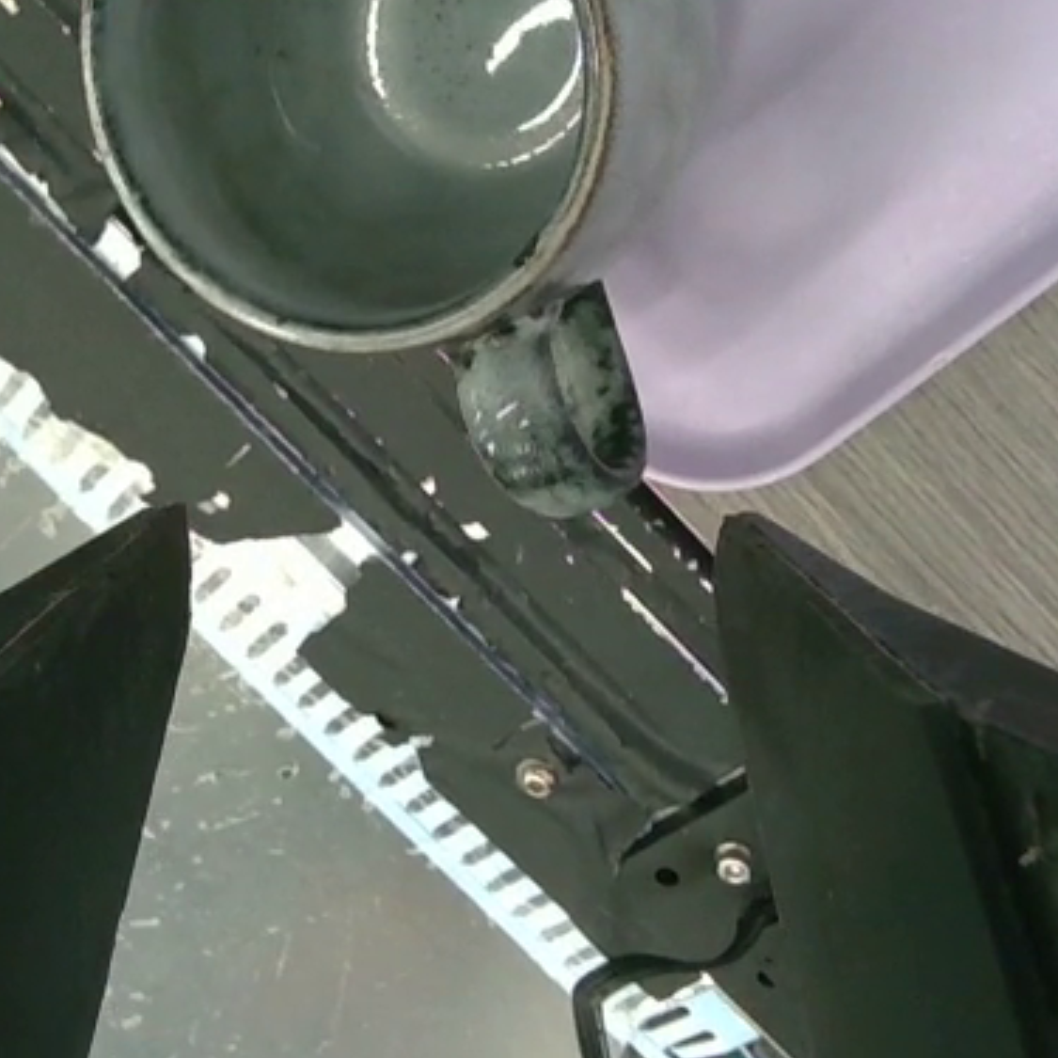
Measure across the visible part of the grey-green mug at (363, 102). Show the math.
True size ≈ 9.2 cm
Endpoints: (84, 55), (685, 158)
Size in pixels = √((685 - 84)² + (158 - 55)²) = 610 px
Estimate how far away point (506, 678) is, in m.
0.290
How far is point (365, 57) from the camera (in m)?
0.238
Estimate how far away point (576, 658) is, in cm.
28.5
